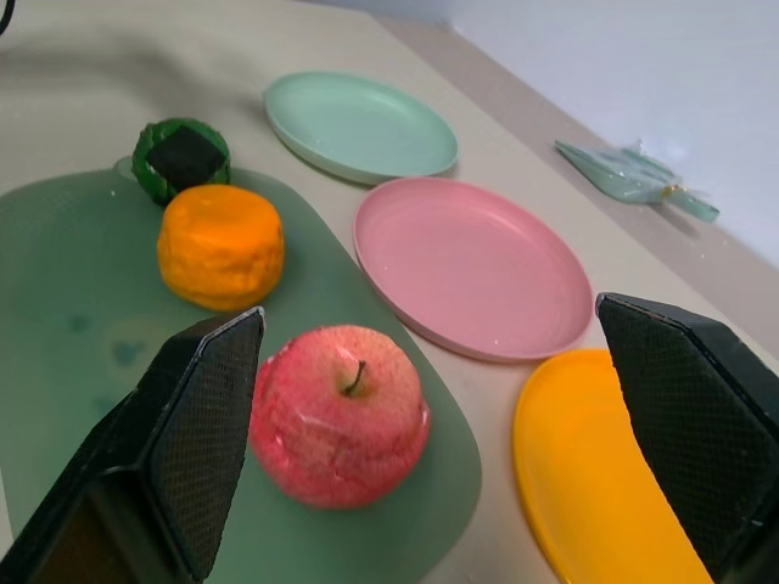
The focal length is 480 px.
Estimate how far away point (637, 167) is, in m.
0.63
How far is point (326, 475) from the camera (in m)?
0.19
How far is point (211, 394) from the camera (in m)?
0.07
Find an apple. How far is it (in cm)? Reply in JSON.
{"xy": [338, 426], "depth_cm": 18.9}
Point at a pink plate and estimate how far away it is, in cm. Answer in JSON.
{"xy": [466, 267], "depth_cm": 39.3}
